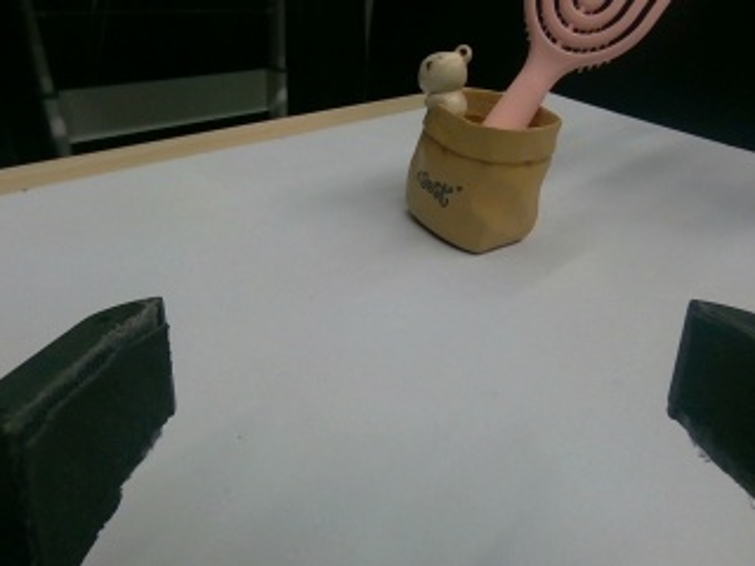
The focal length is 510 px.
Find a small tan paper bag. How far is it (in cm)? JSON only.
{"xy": [477, 163], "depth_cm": 27.7}
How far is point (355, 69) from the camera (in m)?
2.065
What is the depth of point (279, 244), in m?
0.301
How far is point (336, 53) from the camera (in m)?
1.986
